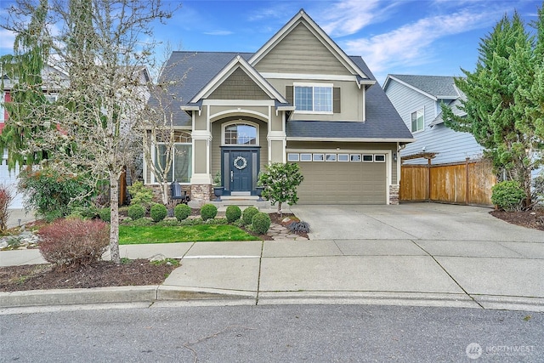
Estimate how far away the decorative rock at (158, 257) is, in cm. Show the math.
Edge pixels: (149, 258), (165, 257)
Real span ~ 28.6 cm
Span in the image = sqrt((165 - 149)**2 + (258 - 257)**2) = 16 px
Focal length ~ 320 px
Distance from the camera = focal length * real span / span in the image = 320 * 28.6 / 16 = 572.0 cm
